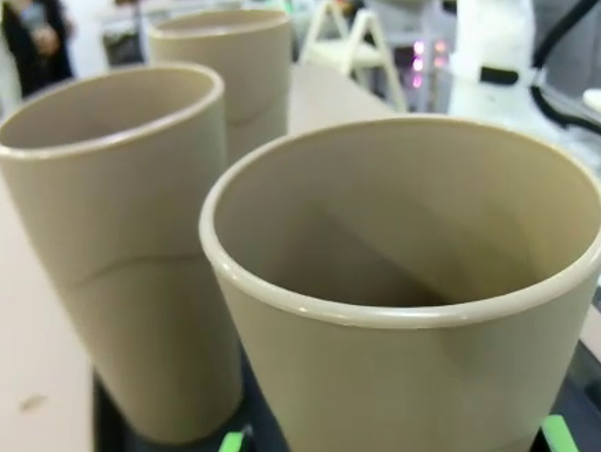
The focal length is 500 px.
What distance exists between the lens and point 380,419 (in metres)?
0.079

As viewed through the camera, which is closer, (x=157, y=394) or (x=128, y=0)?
(x=157, y=394)

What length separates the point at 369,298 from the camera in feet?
0.453

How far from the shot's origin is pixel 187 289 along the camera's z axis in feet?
0.578

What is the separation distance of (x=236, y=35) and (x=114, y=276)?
0.152 metres

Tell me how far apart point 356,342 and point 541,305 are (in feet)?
0.089

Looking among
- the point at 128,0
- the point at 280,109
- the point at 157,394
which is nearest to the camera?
the point at 157,394

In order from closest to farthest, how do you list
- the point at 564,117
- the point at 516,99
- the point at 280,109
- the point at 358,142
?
the point at 358,142 < the point at 280,109 < the point at 516,99 < the point at 564,117

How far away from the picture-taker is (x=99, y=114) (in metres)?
0.201

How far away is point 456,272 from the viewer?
12.9 centimetres

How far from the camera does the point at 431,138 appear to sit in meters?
0.118

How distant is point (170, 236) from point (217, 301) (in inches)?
1.78

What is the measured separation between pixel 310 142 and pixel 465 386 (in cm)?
6.7

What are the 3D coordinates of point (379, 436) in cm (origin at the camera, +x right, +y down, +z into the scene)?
(1.4, 3.7, 8.3)

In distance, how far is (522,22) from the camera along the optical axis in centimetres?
60.2

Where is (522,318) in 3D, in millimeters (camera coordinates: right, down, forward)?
(31, 13, 65)

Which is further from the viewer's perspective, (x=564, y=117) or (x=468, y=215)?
(x=564, y=117)

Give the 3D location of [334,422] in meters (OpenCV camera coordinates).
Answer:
(0.006, 0.035, 0.085)

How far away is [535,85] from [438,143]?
2.143ft

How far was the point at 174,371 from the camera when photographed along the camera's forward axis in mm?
193

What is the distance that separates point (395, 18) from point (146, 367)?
2643mm

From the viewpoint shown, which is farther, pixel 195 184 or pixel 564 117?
pixel 564 117

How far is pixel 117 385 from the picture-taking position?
200mm
